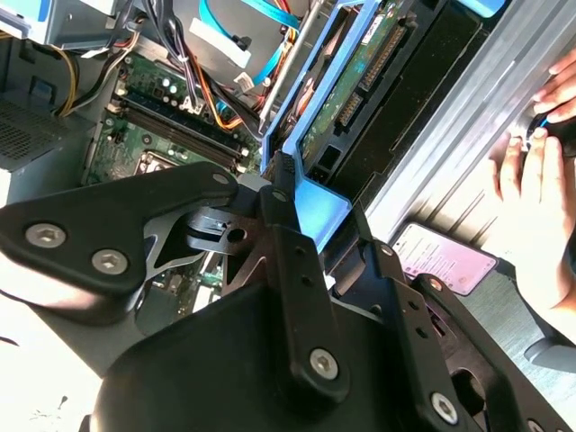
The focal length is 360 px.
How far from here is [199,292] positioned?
1.605 feet

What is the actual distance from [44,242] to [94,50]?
292mm

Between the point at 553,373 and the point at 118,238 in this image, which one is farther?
the point at 553,373

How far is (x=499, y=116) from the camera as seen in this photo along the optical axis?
42.0 cm

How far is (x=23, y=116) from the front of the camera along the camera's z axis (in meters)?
0.348

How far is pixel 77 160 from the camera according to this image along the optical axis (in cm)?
40.1

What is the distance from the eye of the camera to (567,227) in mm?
433

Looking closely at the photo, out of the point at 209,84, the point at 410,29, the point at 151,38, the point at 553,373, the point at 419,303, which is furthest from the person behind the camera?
the point at 553,373

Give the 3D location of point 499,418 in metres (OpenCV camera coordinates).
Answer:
(0.050, 0.048, 0.082)

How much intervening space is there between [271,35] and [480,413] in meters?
0.378

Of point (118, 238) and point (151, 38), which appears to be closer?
point (118, 238)

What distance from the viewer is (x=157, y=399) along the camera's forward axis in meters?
0.052

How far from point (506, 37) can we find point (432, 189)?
0.185 m

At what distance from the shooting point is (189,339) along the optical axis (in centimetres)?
6.3

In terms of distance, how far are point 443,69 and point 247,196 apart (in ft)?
0.252

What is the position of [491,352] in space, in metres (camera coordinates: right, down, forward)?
(0.056, 0.038, 0.096)

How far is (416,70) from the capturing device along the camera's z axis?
0.119m

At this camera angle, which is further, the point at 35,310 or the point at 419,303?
the point at 419,303

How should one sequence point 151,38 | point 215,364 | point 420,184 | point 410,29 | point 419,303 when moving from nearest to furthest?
point 215,364, point 419,303, point 410,29, point 151,38, point 420,184

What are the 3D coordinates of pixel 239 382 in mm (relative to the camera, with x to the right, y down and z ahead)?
(-8, 28, 60)

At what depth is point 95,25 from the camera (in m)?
0.276

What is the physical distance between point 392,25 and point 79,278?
115mm

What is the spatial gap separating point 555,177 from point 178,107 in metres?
0.420
